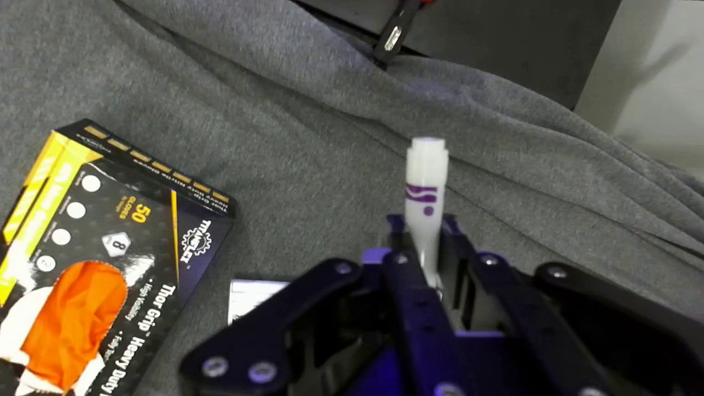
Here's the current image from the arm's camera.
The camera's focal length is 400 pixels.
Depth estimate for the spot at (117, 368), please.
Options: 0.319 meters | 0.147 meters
0.319 meters
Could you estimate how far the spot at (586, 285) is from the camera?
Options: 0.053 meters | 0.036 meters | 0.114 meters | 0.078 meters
0.114 meters
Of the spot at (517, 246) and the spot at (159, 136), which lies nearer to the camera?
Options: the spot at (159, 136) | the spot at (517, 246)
the spot at (159, 136)
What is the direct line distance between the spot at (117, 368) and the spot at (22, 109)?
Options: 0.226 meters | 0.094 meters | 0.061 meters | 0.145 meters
0.226 meters
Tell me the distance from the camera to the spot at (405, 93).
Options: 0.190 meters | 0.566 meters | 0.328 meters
0.328 meters
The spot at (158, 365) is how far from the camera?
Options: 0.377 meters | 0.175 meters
0.377 meters
